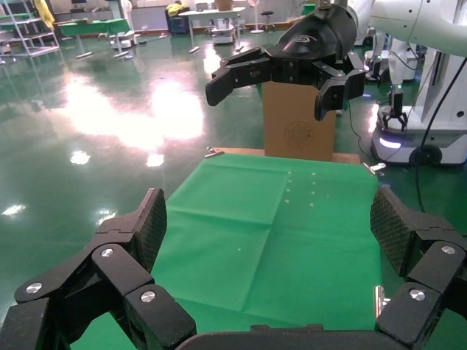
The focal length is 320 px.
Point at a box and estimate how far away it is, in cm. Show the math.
Pixel: (300, 136)
Opposite edges: (264, 118), (335, 124)
Span in the image = √((335 − 264)² + (124 − 118)²) = 71 px
Actual span ≈ 36.0 cm
Distance from the camera = focal length × actual span / span in the image = 320 × 36.0 / 71 = 162.3 cm
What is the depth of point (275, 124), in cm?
166.2
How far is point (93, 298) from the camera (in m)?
0.102
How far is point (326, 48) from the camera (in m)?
0.335
